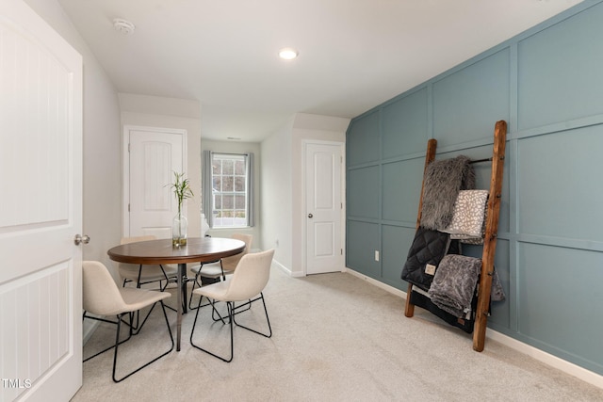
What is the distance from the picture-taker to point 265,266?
2104mm

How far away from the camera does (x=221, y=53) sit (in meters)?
2.40

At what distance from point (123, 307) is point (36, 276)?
1.87 ft

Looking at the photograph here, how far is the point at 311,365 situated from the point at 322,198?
267 cm

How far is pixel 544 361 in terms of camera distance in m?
1.98

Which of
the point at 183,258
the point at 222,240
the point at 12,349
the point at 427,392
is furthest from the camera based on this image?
the point at 222,240

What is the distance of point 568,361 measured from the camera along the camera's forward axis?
187 cm

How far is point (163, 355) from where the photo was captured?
2.05 m

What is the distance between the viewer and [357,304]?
3.07 meters

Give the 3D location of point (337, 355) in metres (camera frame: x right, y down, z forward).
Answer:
(0.26, 1.12, 2.07)

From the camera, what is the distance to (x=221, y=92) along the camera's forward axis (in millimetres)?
3285

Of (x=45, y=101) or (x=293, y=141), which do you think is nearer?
(x=45, y=101)

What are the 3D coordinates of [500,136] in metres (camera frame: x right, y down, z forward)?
(1.51, -0.49, 2.15)

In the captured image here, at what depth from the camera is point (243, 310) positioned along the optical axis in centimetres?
287

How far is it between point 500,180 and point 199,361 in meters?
2.57

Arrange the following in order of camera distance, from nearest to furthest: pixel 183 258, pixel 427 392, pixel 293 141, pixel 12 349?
pixel 12 349 → pixel 427 392 → pixel 183 258 → pixel 293 141

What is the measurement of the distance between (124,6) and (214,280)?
9.55ft

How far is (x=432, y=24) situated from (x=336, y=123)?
91.9 inches

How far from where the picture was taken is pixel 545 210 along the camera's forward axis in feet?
6.56

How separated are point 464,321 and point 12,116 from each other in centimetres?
306

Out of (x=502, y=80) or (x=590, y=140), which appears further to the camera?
(x=502, y=80)

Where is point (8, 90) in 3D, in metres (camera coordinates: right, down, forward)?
(-1.21, -0.46, 1.18)

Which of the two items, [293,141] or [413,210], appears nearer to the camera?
[413,210]
